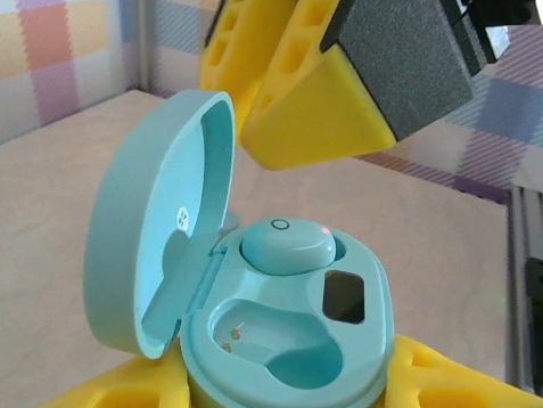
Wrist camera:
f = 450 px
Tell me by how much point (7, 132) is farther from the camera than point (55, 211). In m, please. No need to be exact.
Looks like 0.14 metres.
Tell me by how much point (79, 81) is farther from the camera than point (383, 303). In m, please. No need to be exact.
Looks like 0.70 metres.
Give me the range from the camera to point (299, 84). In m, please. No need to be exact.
That's 0.11 metres.
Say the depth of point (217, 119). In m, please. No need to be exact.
Approximately 0.10 metres.
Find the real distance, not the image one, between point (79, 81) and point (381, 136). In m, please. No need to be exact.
I get 0.79 metres.
